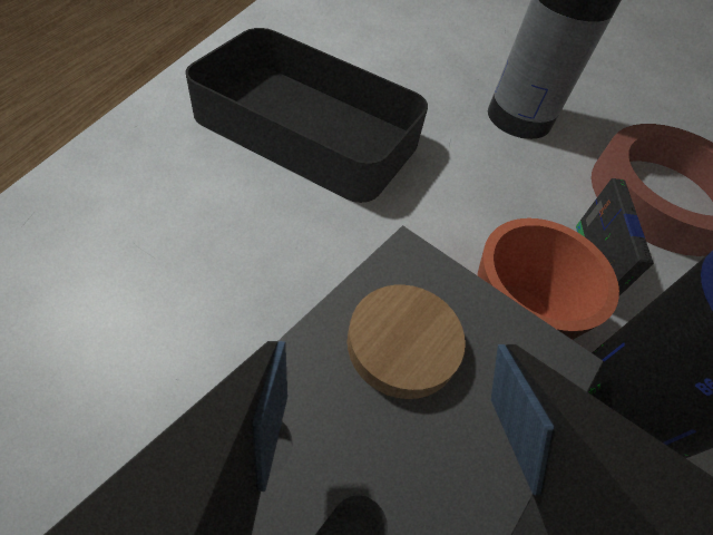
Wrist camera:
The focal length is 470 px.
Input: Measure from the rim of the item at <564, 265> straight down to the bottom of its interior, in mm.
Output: 43 millimeters
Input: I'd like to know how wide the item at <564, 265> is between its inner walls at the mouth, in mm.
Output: 54 millimeters
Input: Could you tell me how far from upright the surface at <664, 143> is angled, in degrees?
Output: 0 deg
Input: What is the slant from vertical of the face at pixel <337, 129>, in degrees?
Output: 90 deg
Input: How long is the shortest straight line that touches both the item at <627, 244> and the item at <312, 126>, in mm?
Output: 116 millimeters
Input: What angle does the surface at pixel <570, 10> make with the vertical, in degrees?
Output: 0 deg
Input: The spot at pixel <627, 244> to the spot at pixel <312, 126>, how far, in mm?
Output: 209 millimeters
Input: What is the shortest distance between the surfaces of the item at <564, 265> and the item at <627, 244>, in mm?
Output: 19 millimeters
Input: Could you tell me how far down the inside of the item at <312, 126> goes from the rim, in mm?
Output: 30 millimeters
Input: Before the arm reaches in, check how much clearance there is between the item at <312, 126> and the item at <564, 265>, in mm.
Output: 79 millimeters
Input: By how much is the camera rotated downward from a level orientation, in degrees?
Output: 53 deg
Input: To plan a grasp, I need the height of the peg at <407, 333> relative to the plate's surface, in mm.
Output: 8 millimeters
